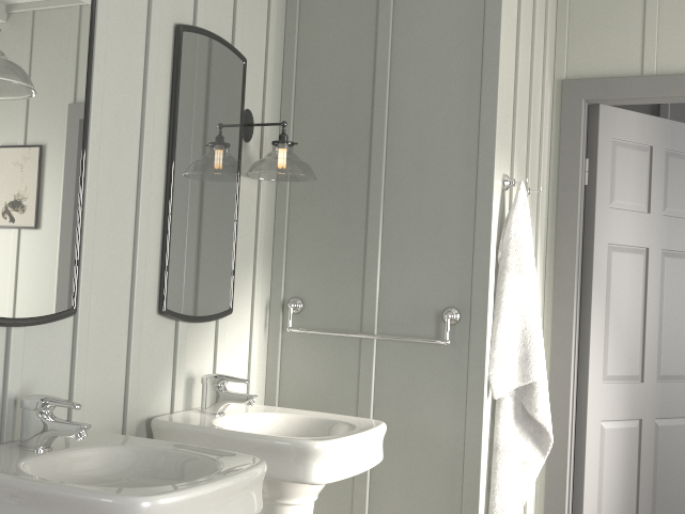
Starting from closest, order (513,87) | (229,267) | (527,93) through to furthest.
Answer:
(229,267), (513,87), (527,93)

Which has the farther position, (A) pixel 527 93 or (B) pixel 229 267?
(A) pixel 527 93

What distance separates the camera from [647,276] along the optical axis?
4209 millimetres

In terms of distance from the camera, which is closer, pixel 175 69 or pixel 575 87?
pixel 175 69

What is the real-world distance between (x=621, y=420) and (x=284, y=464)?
214 centimetres

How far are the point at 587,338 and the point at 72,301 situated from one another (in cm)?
240

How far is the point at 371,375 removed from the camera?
3.17 metres

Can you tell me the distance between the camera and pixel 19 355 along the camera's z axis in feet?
6.82

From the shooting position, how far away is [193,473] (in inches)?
82.6

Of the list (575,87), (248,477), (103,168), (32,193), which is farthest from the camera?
(575,87)

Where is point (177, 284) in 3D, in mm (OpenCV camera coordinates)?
(-476, 81, 2701)

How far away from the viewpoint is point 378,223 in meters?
3.18

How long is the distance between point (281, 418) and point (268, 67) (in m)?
1.18

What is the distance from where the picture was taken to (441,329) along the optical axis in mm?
3102

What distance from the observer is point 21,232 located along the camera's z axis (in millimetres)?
2063

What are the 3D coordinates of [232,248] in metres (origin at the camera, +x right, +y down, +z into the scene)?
(-0.35, -0.03, 3.00)

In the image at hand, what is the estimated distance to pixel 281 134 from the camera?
3.04 m

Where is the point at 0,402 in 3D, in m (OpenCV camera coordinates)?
(-0.76, 0.33, 2.04)

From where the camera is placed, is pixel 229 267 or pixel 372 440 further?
pixel 229 267

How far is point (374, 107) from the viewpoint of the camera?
321cm

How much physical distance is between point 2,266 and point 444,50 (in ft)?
5.62

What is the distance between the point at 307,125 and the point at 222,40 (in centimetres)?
53

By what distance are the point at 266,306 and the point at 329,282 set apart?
238 mm
